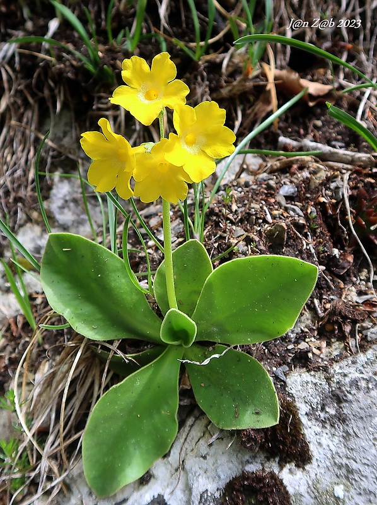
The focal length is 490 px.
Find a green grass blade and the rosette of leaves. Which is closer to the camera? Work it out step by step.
Green grass blade: at (249, 138), depth ~ 24.1 cm
Rosette of leaves: at (173, 343), depth ~ 20.2 cm
Compare the depths: 20.2 < 24.1
Closer: rosette of leaves
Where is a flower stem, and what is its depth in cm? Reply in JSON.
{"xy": [168, 237], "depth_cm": 18.4}
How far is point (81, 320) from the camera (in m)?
0.203
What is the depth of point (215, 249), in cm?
23.6
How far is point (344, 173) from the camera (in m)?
0.255
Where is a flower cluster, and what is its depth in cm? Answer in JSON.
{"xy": [166, 152], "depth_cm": 16.1}
